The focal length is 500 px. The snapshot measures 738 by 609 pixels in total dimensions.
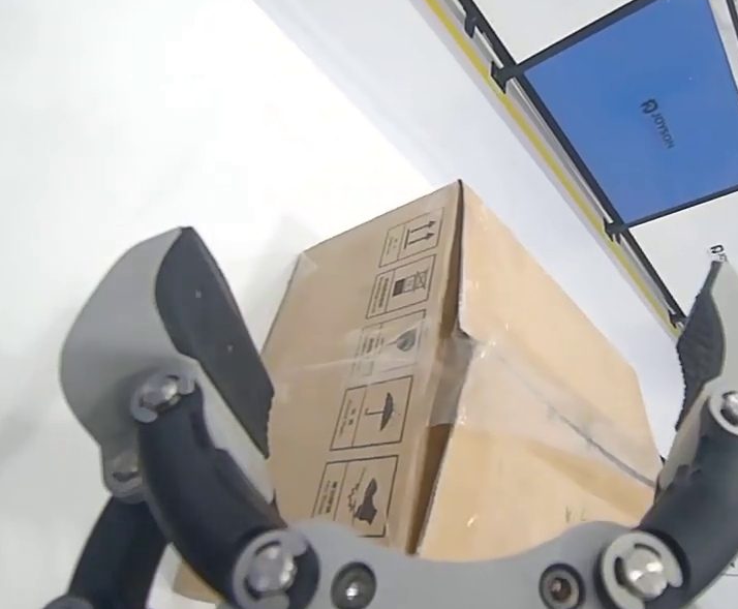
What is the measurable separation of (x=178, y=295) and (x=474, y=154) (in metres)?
2.13

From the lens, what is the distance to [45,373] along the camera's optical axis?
283 mm

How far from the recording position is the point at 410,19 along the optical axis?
1.93 meters

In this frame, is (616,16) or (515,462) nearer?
(515,462)

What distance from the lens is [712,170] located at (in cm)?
260.5

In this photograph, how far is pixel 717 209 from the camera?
2.84m

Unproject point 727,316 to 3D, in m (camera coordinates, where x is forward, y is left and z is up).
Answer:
(0.091, -0.073, -0.004)

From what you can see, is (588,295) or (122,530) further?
(588,295)

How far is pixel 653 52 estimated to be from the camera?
2.11 meters

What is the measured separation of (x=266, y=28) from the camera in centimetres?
44.9

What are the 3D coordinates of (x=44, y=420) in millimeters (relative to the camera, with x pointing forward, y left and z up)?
(280, 161, -57)

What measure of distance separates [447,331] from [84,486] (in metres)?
0.20

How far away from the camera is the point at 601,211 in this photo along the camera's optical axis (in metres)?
3.18

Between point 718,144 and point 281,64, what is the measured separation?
296.1 cm

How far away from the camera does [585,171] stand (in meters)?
2.87

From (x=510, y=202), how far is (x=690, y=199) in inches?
61.28

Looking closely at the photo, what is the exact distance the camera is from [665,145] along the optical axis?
2550mm

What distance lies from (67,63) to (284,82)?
181mm

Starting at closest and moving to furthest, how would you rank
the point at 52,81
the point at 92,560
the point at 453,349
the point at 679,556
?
the point at 679,556
the point at 92,560
the point at 453,349
the point at 52,81

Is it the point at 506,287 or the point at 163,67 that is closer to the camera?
the point at 506,287

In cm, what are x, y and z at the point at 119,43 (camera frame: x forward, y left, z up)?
(34.4, 17.2, 17.8)

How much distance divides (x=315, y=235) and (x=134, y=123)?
159 millimetres

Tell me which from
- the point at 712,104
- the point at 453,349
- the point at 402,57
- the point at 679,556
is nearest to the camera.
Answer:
the point at 679,556
